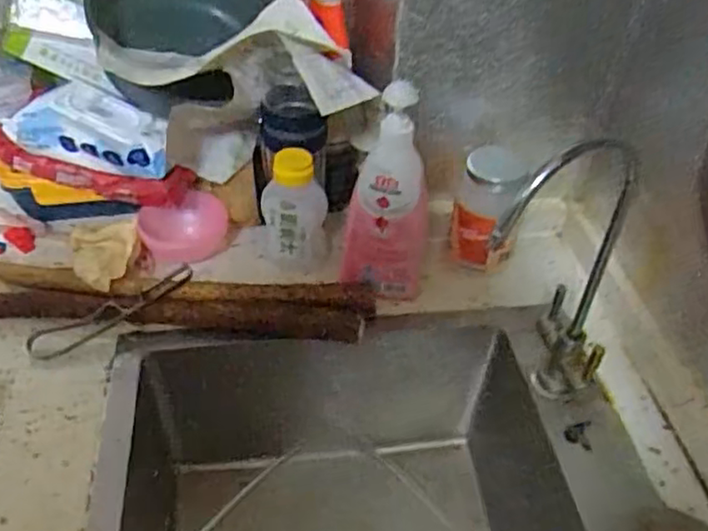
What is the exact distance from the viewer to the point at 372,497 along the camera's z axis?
0.736 meters

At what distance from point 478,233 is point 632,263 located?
0.498 feet

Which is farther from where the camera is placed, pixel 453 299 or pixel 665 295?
pixel 453 299

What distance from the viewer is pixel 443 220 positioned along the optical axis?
2.489 ft

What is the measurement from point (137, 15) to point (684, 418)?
0.702m

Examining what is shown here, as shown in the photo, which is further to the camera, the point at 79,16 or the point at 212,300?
the point at 79,16

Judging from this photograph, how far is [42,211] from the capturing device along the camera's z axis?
0.756m

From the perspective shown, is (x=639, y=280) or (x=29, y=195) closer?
(x=639, y=280)

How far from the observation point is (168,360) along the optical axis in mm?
655

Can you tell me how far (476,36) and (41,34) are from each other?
48.1 cm

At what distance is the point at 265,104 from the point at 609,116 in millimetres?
352

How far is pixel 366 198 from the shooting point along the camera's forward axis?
630mm

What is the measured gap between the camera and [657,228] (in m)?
0.631

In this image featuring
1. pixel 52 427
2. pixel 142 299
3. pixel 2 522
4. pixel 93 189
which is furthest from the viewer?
pixel 93 189

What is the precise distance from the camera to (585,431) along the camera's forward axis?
0.574 m

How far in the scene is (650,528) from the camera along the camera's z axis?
509mm

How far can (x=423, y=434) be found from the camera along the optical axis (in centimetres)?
77.3

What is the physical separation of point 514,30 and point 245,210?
34.0cm

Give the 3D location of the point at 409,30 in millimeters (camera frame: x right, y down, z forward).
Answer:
(52, -222, 630)

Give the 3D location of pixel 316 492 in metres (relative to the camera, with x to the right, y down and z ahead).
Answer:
(-0.042, 0.249, 0.732)

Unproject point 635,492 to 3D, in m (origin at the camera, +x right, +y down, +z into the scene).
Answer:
(0.224, 0.181, 0.531)

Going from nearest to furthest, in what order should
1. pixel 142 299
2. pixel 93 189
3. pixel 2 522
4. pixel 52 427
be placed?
pixel 2 522 → pixel 52 427 → pixel 142 299 → pixel 93 189

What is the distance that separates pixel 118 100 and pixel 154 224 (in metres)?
0.140
